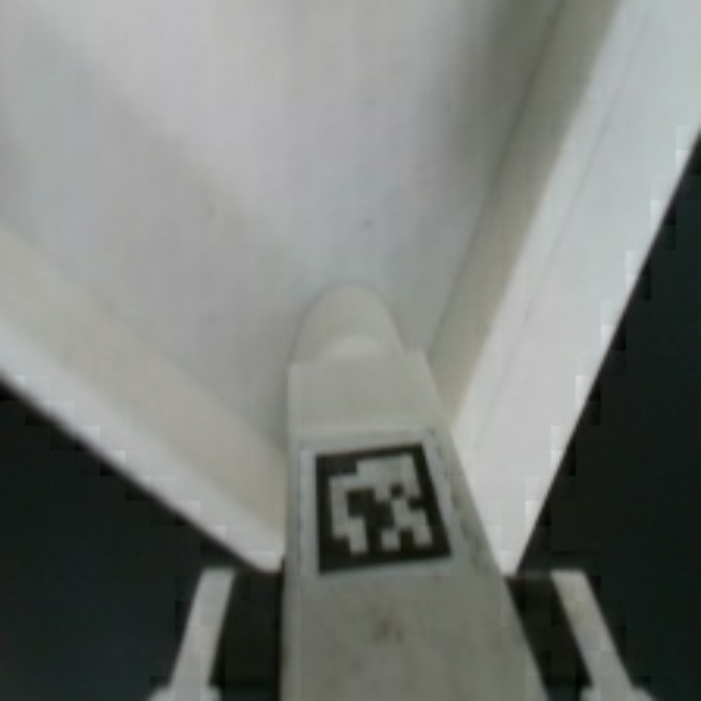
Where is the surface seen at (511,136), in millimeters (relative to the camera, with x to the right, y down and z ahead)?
(42, -32, 135)

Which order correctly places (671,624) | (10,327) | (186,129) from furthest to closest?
(671,624) → (186,129) → (10,327)

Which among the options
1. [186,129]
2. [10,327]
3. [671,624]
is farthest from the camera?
[671,624]

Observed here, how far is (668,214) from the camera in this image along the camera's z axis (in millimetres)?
146

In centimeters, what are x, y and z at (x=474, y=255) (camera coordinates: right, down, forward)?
(3.3, -1.4, 13.6)

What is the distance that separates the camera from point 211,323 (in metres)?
0.135

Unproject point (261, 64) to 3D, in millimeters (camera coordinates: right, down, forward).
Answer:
(-24, -40, 125)

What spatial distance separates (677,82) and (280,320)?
10.1cm

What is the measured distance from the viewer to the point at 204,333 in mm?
135

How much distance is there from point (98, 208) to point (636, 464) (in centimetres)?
16.5

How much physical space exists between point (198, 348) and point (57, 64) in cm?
5.1

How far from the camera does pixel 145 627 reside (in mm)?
152

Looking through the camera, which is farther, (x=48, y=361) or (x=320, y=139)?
(x=320, y=139)

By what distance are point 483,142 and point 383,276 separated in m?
0.034

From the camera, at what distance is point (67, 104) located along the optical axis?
0.121 metres

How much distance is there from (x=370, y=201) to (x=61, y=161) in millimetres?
78

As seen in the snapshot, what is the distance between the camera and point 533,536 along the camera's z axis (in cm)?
16.1

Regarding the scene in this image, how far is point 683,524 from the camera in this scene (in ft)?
0.547

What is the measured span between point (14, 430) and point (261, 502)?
72 millimetres

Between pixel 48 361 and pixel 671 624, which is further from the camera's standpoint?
pixel 671 624

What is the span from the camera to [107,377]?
0.114 metres

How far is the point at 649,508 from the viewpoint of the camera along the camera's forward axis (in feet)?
0.538
